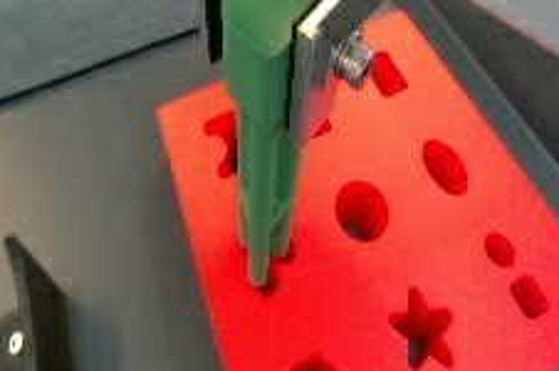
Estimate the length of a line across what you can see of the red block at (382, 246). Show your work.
Physical size ≈ 22.9 cm
Edges: (206, 294), (545, 202)
Size in the image = √((545 − 206)² + (294 − 202)²) = 351 px
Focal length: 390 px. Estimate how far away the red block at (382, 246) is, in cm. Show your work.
Depth = focal length × physical size / size in the image = 390 × 22.9 / 351 = 25.4 cm
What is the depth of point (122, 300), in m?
0.286
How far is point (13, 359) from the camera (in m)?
0.264
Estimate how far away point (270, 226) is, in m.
0.183
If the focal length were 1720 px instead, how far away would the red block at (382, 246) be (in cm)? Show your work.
Depth = focal length × physical size / size in the image = 1720 × 22.9 / 351 = 112.2 cm
